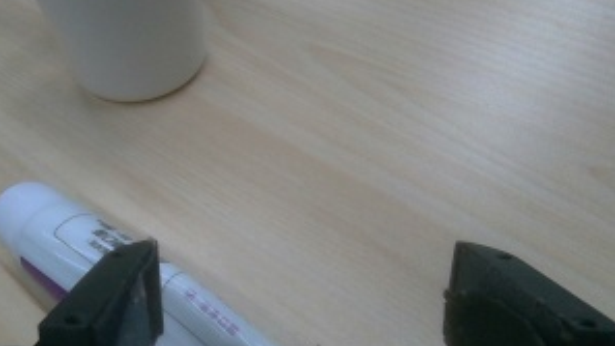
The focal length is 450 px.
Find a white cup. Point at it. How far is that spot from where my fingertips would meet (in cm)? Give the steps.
Where the fingertips would meet: pixel (297, 272), depth: about 11.2 cm
White cup: pixel (127, 30), depth: about 19.0 cm
Forward = object depth - fingertip depth = 19.0 - 11.2 = 7.8 cm
Right of the fingertips: about -6.6 cm
Down from the fingertips: about -9.7 cm
Straight-line distance = sqrt(forward^2 + right^2 + down^2) = sqrt(7.8^2 + (-6.6)^2 + (-9.7)^2) = 14.1 cm
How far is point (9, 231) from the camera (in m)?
0.151
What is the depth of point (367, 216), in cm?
18.0
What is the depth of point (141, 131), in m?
0.212
